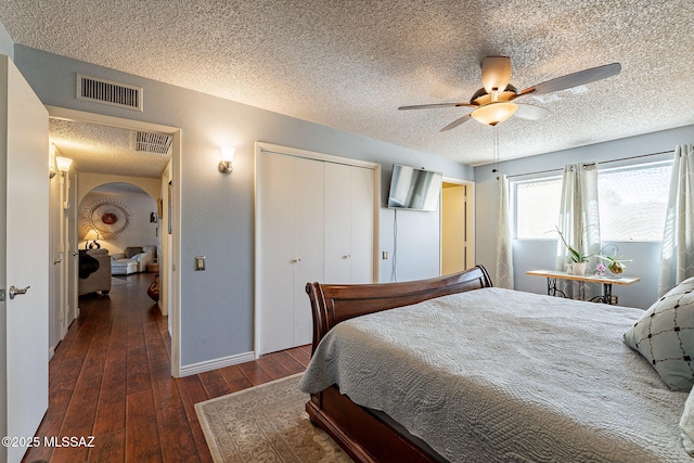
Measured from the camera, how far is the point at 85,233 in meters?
8.22

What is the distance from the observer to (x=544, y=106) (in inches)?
109

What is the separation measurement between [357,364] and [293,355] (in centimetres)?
176

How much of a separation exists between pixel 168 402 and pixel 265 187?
75.5 inches

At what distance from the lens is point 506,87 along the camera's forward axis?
6.44 feet

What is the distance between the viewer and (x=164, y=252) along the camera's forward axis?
441 cm

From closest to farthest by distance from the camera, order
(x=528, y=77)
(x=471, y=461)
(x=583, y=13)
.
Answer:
(x=471, y=461) < (x=583, y=13) < (x=528, y=77)

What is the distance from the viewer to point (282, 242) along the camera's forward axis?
3.06 m

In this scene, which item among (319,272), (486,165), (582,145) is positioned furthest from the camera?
(486,165)

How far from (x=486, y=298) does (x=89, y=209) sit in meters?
10.4

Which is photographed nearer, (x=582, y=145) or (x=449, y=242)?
(x=582, y=145)

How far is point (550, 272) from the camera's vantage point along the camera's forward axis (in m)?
3.88

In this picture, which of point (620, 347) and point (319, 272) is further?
point (319, 272)

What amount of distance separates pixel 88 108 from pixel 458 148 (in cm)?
394

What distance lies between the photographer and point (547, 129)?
11.0 feet

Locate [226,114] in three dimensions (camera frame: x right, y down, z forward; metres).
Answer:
(-1.11, -1.07, 2.70)

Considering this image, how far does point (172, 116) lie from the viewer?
2447 millimetres

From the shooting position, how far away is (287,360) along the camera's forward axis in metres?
2.84

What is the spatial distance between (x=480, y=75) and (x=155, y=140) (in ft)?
10.9

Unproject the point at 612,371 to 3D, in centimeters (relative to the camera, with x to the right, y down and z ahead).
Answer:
(99, 52, 110)

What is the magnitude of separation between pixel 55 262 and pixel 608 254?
6490 millimetres

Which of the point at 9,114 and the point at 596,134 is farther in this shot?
the point at 596,134

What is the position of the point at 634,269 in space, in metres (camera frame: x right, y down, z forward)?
(3.49, 0.46, 3.56)
